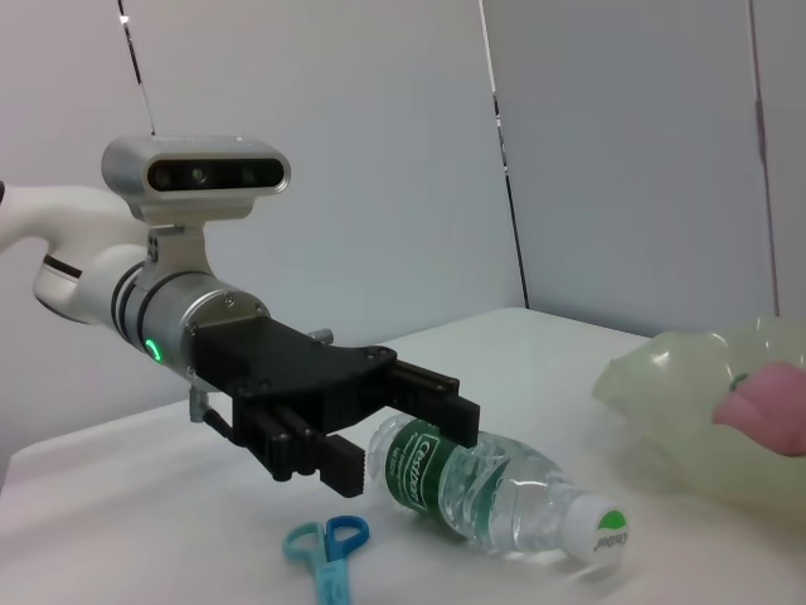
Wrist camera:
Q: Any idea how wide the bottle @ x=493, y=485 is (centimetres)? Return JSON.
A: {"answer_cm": 6.3}
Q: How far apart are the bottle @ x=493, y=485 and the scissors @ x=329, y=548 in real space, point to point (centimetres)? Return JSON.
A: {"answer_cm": 11.5}
